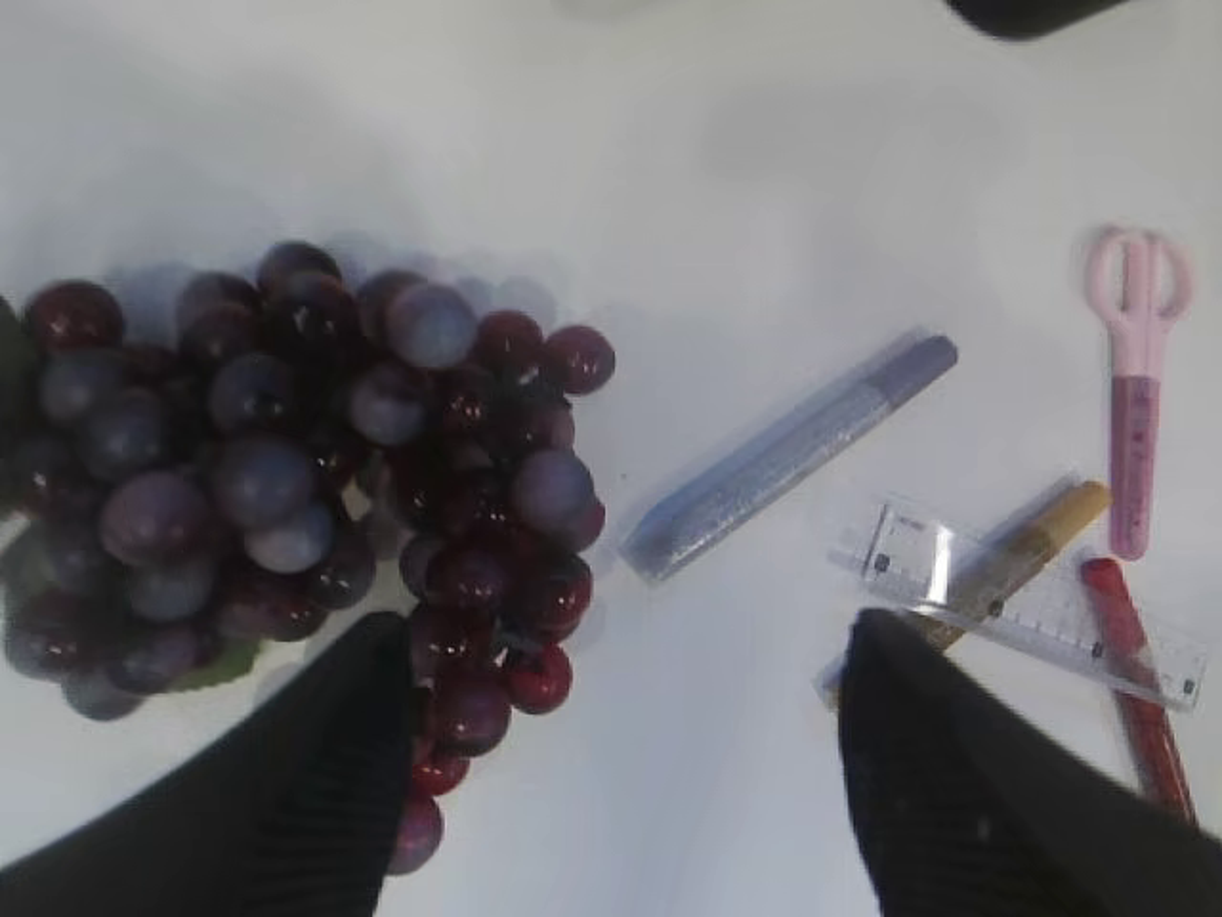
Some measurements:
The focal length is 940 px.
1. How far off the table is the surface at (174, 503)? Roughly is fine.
Relative to the table, the height of the surface at (174, 503) is 7 centimetres.
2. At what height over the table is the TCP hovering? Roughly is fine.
The fingertips are 14 centimetres off the table.
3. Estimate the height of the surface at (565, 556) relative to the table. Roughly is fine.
Measured up from the table, the surface at (565, 556) is at 5 centimetres.
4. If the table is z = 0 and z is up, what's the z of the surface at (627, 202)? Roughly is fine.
The surface at (627, 202) is 0 centimetres above the table.
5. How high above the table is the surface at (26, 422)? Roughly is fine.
Measured up from the table, the surface at (26, 422) is at 4 centimetres.
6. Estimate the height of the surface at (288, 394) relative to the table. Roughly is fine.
Measured up from the table, the surface at (288, 394) is at 6 centimetres.
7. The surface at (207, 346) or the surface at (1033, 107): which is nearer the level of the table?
The one that's lower is the surface at (1033, 107).
